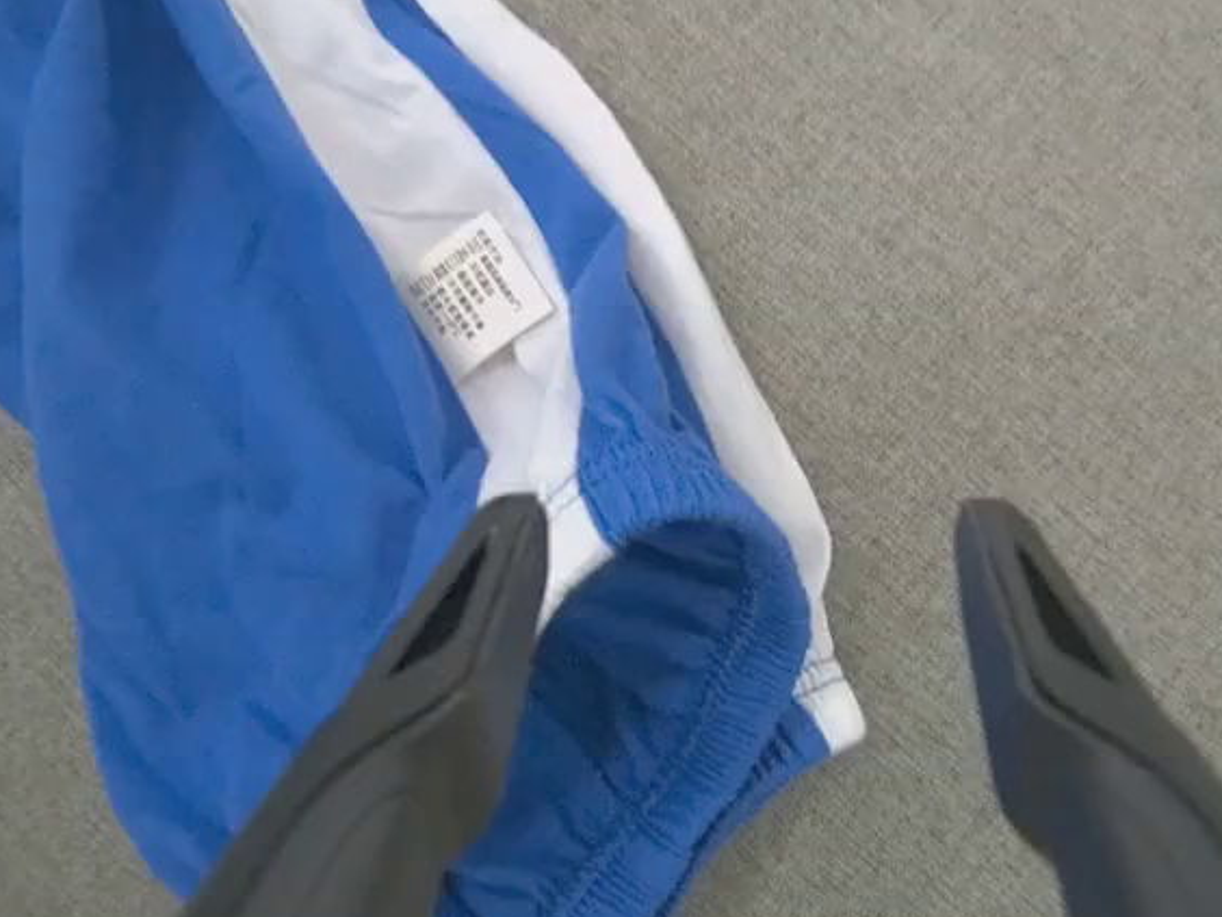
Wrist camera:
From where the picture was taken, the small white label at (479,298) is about 22.3 centimeters away.
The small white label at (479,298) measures 2.5 centimeters across.
